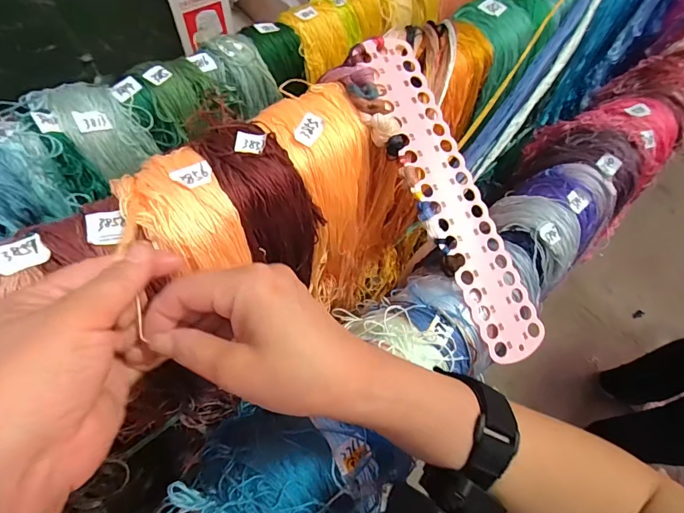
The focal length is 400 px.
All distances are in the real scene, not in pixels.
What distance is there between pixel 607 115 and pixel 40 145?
581 mm

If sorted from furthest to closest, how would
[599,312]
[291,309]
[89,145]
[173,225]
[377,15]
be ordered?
[599,312], [377,15], [89,145], [173,225], [291,309]

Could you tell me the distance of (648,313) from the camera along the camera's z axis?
1340 millimetres

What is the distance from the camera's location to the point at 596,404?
1371 mm

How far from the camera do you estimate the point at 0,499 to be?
0.14 meters

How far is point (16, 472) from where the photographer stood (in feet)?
0.49

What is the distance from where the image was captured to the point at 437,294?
32.7 centimetres

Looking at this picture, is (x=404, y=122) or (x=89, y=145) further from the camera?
(x=89, y=145)

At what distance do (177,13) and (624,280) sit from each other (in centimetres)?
159.9

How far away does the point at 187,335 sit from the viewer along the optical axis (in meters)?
0.20

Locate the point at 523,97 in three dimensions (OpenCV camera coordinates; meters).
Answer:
(0.205, -0.179, 0.434)

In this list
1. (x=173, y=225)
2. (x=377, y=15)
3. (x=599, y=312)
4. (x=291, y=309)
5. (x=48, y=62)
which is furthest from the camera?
(x=599, y=312)

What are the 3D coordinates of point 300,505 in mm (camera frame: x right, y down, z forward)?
(-24, 154, 253)

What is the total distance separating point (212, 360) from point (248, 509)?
0.12 metres

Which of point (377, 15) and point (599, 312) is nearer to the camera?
point (377, 15)

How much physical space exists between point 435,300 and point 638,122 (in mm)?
325

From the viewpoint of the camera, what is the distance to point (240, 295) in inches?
7.27

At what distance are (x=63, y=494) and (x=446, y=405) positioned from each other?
0.537 feet

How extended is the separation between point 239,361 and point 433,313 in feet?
0.58

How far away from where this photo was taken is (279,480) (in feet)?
0.84

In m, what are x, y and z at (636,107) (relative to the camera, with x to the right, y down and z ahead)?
(0.337, -0.171, 0.427)

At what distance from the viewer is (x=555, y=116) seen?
64.8cm

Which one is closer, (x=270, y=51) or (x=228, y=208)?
(x=228, y=208)
